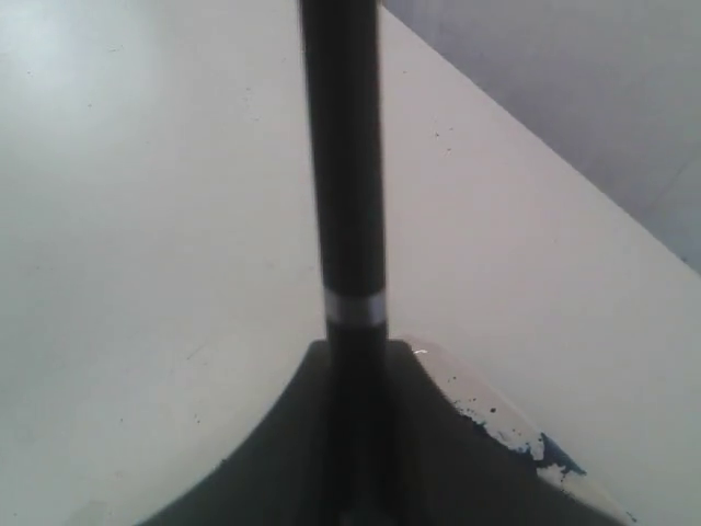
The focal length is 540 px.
The spot at 671,244 or the spot at 457,331: which one is nearer the camera?
The closer one is the spot at 457,331.
Give the depth of the spot at 587,206 relative to the camera. (Unit: meters)
Estimated at 0.464 m.
Guess how far the spot at 593,47 is from the lens. (Unit: meters)
Approximately 0.492 m.
What depth does the camera see the spot at 135,75 at, in meters?
That's 0.545 m.
What's the distance to the spot at 668,43 from the camera position, in meters?
Roughly 0.431 m from the viewpoint.
How far is the spot at 469,191 from where the picture was taken, in meters?
Approximately 0.467 m.
Can you measure the spot at 671,244 to the spot at 457,331, in meters?
About 0.250 m apart.
need distance the spot at 469,191 to the spot at 593,47
(Unit: meters)
0.177 m
